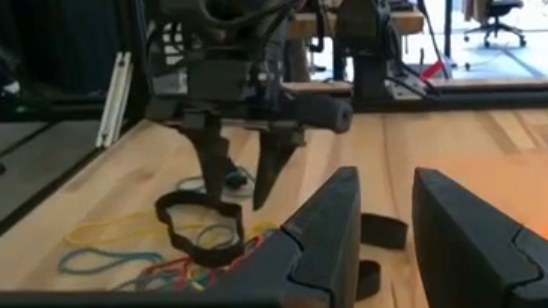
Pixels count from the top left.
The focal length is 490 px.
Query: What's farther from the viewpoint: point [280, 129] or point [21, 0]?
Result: Point [21, 0].
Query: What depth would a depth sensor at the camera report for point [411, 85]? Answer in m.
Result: Around 0.732 meters.
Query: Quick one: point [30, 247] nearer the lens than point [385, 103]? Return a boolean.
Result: True
